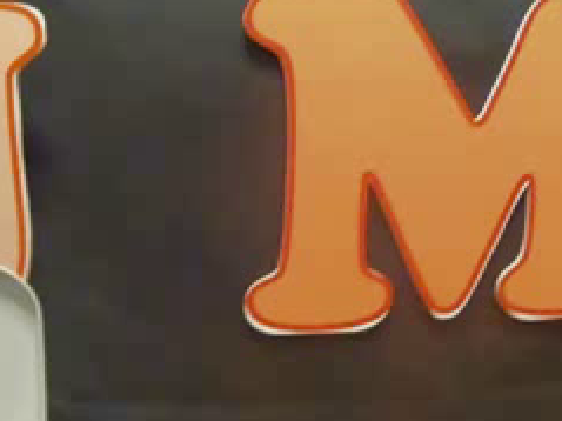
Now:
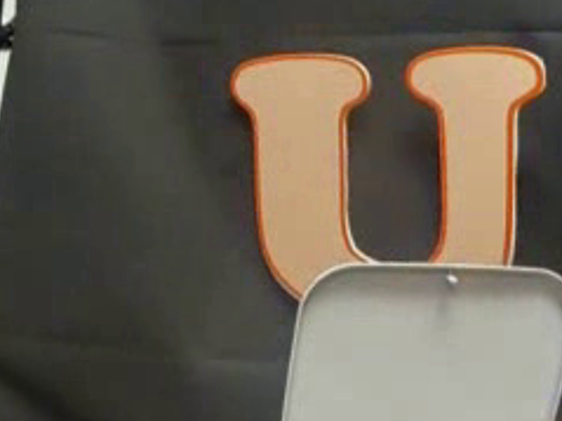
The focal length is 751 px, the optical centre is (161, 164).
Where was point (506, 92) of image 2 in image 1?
[4, 53]
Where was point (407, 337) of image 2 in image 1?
out of view
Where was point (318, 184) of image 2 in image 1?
out of view
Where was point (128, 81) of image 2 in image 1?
out of view
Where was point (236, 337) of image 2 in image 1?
out of view
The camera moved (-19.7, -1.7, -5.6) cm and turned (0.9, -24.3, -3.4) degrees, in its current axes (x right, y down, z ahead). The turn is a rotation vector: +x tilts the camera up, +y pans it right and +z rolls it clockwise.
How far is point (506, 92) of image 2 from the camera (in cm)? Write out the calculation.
In image 1: (4, 53)
Lens distortion: too large to triangulate
Depth ~ 68.5 cm
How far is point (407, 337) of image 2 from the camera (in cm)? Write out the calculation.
In image 1: out of view, so can't triangulate
Depth ~ 49.7 cm
